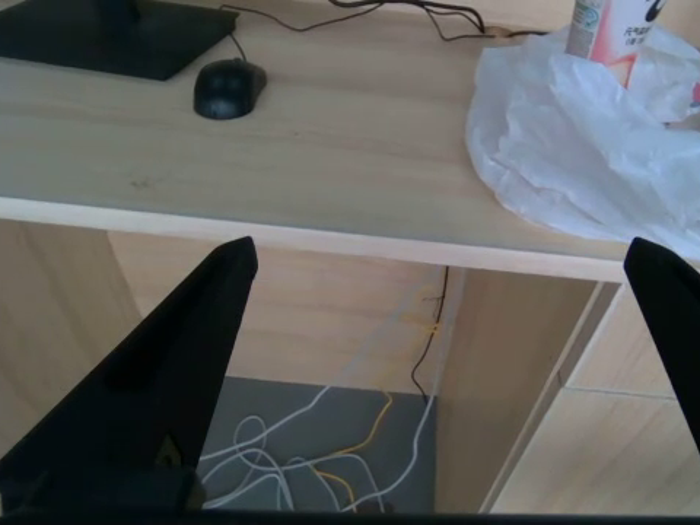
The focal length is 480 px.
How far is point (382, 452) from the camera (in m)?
1.112
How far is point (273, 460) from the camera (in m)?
1.090
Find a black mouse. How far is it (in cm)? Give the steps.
Location: (232, 79)
Edge pixels: (194, 88), (263, 88)
Span in pixels = 263 - 194 = 69 px
Physical span ≈ 5.7 cm
Distance = focal length · physical span / span in pixels = 480 · 5.7 / 69 = 39.7 cm
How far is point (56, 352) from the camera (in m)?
0.825
